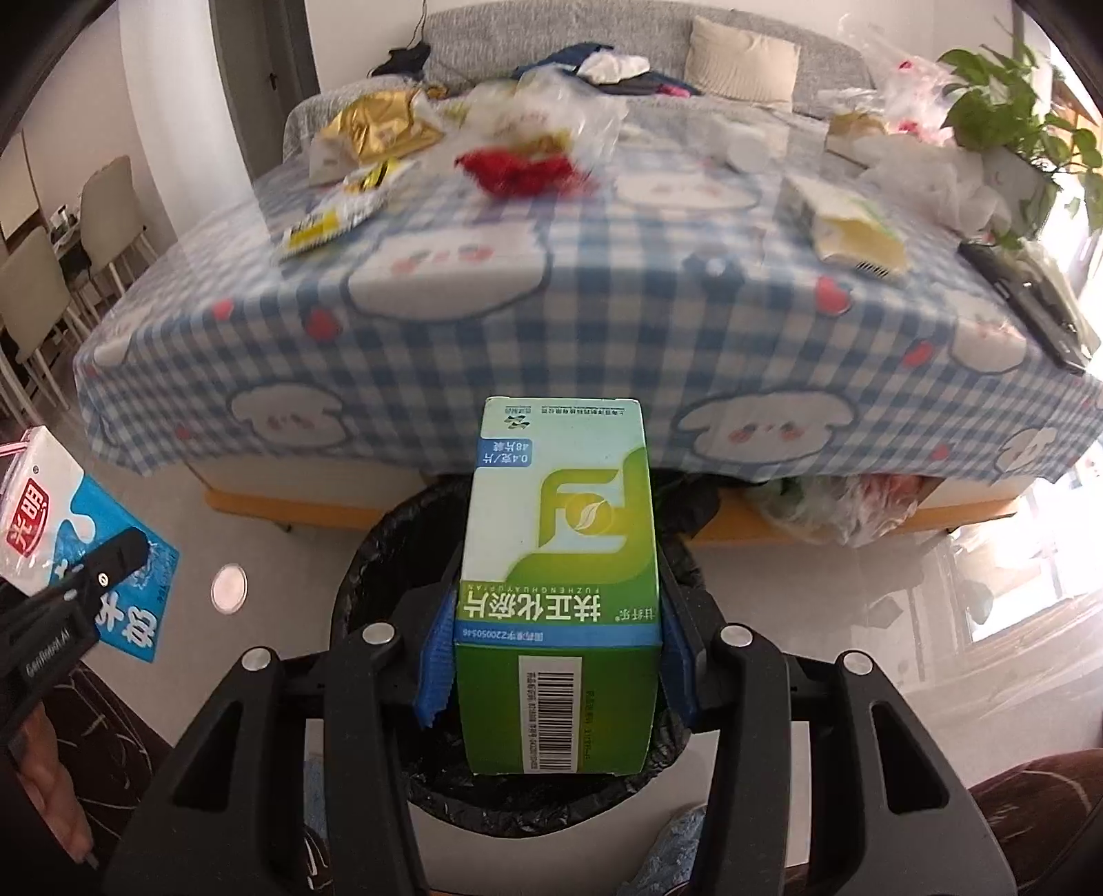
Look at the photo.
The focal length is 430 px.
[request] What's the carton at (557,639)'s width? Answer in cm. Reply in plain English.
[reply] The true width of the carton at (557,639) is 4.7 centimeters.
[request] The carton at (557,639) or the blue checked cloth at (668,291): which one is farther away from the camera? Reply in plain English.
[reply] In terms of distance to the camera, between the carton at (557,639) and the blue checked cloth at (668,291) the larger belongs to the blue checked cloth.
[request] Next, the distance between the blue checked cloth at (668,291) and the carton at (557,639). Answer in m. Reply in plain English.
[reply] The real-world distance between the blue checked cloth at (668,291) and the carton at (557,639) is approximately 0.153 meters.
